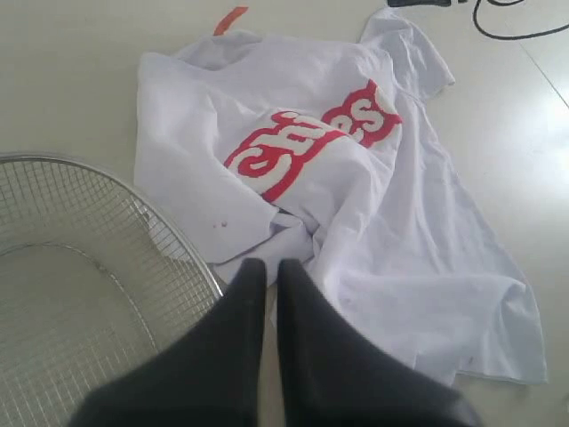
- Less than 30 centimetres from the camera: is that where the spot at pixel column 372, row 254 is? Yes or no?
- no
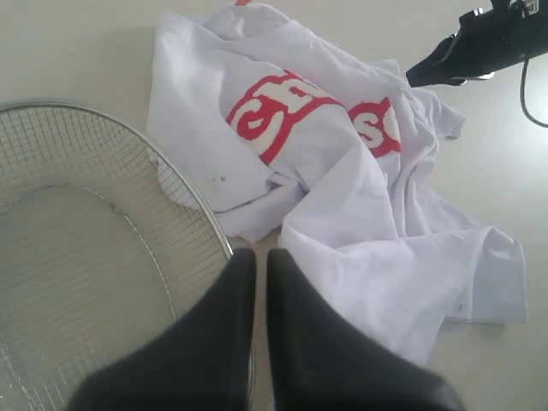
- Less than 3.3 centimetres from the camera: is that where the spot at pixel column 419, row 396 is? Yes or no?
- no
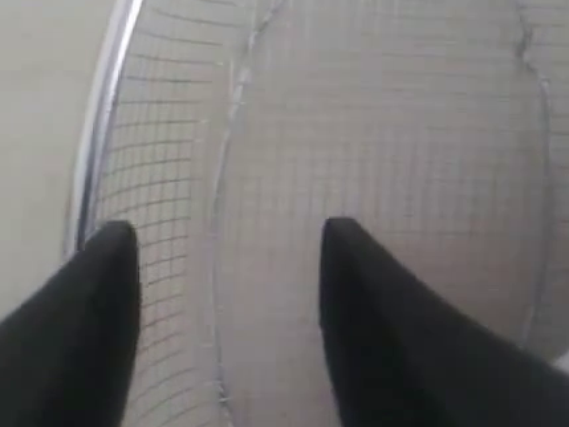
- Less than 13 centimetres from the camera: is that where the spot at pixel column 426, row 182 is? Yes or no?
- no
